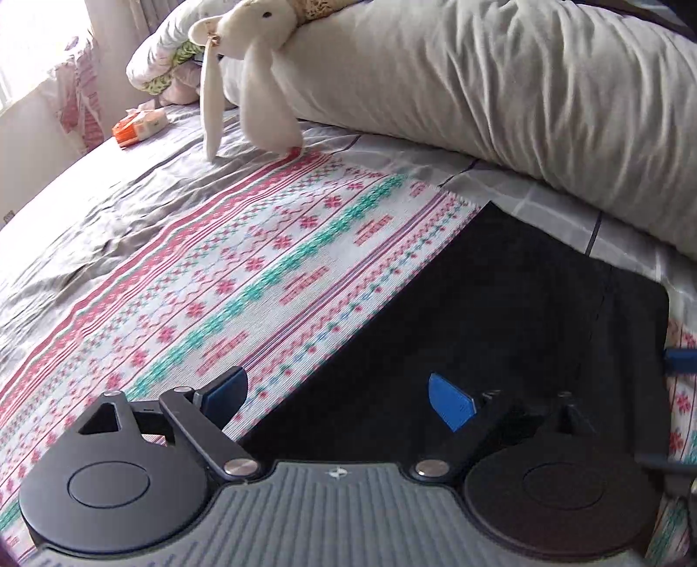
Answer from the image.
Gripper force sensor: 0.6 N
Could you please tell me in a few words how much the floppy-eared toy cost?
Can't tell from the photo.
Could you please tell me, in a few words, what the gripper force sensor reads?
It reads 0.6 N.
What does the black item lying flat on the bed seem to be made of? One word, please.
Fabric
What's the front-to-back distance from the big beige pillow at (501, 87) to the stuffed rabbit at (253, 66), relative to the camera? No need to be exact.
8 centimetres
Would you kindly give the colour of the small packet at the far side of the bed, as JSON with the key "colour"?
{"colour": "orange and white"}
